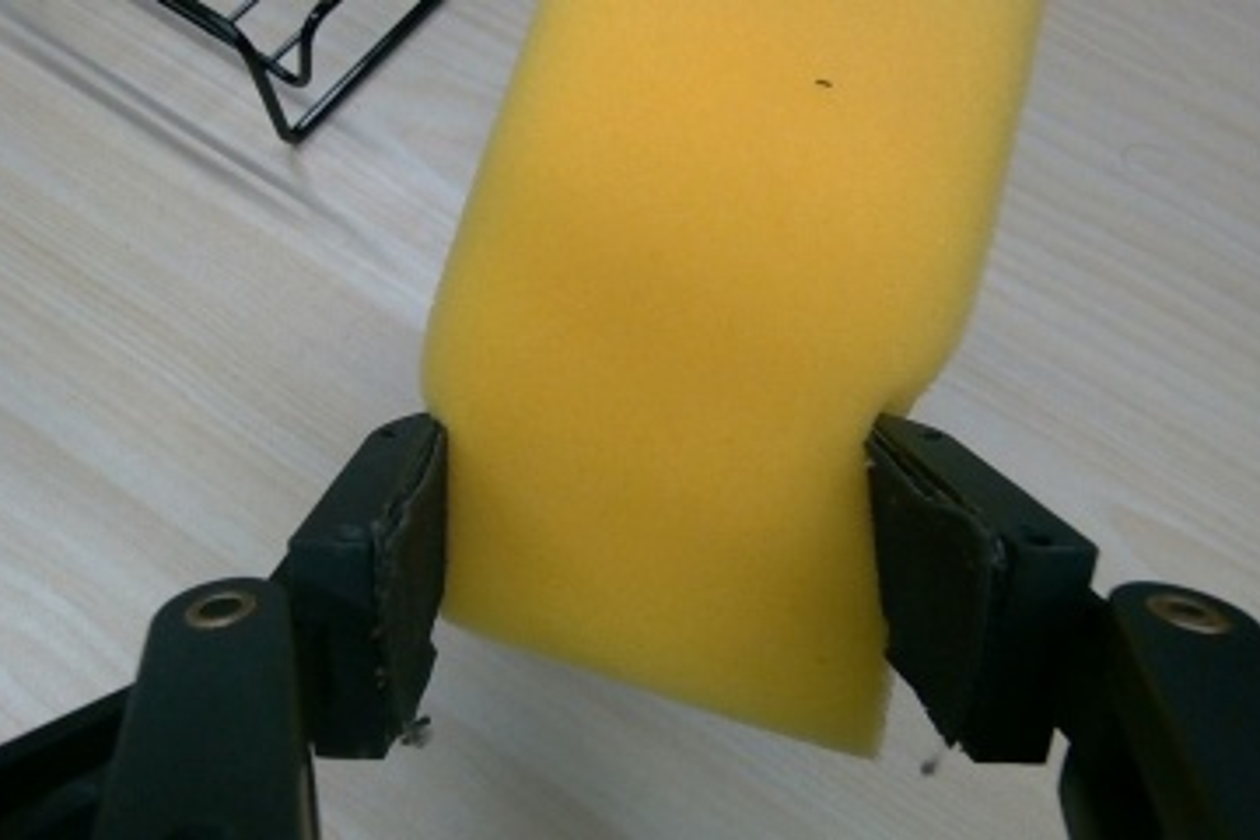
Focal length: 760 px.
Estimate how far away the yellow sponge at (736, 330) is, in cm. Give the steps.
Real size ≈ 6.6 cm
Edge pixels: (450, 267), (932, 374)
Size in the image = sqrt((932 - 450)^2 + (374 - 267)^2) = 494 px
Depth = focal length * real size / size in the image = 760 * 6.6 / 494 = 10.2 cm
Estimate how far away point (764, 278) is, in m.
0.096
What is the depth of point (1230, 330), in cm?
24.1
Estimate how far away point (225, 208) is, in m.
0.228
